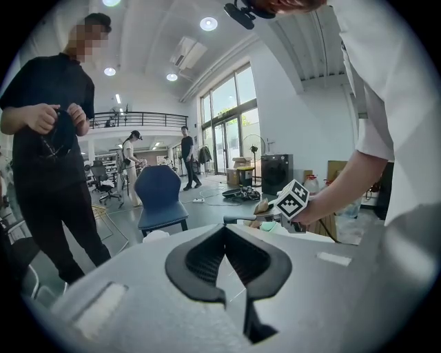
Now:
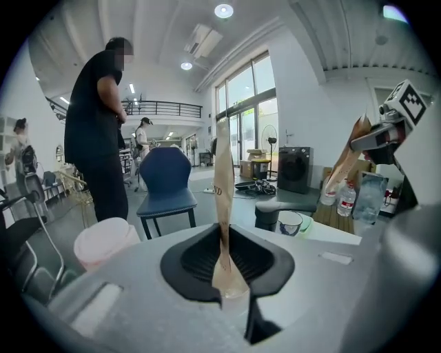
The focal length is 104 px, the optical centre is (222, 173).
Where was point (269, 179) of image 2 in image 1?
[255, 185]
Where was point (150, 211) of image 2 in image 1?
[148, 224]
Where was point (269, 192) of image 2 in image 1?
[254, 197]
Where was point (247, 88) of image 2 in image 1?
[231, 98]
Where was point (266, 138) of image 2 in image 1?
[248, 147]
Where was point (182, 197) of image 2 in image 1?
[175, 209]
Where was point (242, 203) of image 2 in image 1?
[230, 210]
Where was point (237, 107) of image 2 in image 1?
[221, 117]
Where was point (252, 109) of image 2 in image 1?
[235, 119]
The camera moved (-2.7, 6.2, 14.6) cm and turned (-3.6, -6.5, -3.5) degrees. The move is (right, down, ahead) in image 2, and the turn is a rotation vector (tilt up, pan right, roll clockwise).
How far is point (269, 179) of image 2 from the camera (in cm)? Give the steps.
In image 1: (255, 185)
Lens distortion: small
Without the rotation = (255, 185) rotated by (3.6, 6.5, 3.5) degrees = (268, 181)
Disparity in y = 181 - 179 = 2 px, too small to triangulate
Depth by eye ≈ 270.4 cm
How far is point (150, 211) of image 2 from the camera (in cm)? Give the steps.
In image 1: (148, 224)
Lens distortion: too large to triangulate
Depth by eye ≈ 53.8 cm
